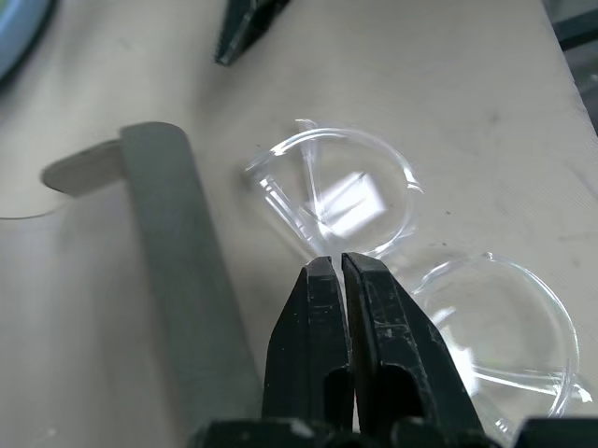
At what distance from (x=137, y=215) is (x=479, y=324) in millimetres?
130

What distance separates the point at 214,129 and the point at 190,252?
7.2 centimetres

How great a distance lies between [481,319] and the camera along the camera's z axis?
135mm

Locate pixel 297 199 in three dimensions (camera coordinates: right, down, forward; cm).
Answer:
(0.0, -1.1, 15.6)

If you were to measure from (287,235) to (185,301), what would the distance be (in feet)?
0.17

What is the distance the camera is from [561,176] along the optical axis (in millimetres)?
138

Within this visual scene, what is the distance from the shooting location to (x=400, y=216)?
149mm

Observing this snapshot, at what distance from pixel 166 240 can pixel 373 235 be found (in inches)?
3.09

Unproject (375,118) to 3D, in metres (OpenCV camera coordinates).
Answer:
(0.033, -0.047, 0.160)

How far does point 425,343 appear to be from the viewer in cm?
6.4

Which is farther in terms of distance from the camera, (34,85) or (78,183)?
(34,85)

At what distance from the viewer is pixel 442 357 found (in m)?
0.06

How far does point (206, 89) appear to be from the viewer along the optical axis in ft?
0.59

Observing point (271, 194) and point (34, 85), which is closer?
point (271, 194)

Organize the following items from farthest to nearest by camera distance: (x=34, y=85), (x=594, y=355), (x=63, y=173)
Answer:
(x=34, y=85) > (x=63, y=173) > (x=594, y=355)

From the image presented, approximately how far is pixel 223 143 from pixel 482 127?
0.11 metres

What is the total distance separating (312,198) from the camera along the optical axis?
15.5 centimetres

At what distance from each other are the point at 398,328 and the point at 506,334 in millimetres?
90

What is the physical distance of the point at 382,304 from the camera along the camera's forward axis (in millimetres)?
72

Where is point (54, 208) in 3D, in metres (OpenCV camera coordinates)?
(-0.117, -0.008, 0.175)

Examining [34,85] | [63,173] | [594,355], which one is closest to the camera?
[594,355]

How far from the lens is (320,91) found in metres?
0.17

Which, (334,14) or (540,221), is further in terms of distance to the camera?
(334,14)
